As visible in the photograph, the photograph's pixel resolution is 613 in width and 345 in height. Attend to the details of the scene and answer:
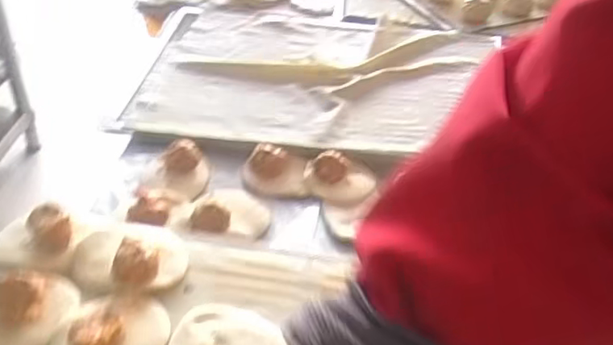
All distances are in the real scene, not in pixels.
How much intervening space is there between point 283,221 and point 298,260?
0.368ft

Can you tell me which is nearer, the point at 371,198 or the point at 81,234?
the point at 81,234

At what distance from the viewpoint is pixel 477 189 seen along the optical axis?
20.0cm

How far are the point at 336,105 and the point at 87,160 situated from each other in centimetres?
145.5

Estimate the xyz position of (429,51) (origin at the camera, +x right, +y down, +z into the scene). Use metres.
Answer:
(0.213, -0.210, 1.012)

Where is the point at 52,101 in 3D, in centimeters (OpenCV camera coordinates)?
(-86.6, -24.4, 199.5)

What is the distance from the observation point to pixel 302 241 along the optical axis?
668 mm

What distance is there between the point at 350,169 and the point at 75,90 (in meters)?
1.594

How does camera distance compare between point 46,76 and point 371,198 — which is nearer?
point 371,198

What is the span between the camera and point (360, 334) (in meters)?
0.223

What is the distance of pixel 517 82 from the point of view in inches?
8.70

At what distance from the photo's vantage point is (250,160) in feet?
2.499

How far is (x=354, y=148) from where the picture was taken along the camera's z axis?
0.784 m

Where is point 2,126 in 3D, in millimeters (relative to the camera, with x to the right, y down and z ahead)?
(-982, -150, 1884)

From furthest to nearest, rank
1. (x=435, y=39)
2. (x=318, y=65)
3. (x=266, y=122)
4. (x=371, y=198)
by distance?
1. (x=435, y=39)
2. (x=318, y=65)
3. (x=266, y=122)
4. (x=371, y=198)

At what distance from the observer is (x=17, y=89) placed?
188.8 cm

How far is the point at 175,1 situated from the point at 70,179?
1.110 meters

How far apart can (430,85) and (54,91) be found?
151.0cm

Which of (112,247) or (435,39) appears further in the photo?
(435,39)

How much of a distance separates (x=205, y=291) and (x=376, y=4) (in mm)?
798

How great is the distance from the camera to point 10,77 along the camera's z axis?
1857 millimetres

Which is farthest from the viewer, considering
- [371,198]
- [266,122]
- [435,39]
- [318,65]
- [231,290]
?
[435,39]

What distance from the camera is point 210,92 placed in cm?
88.6
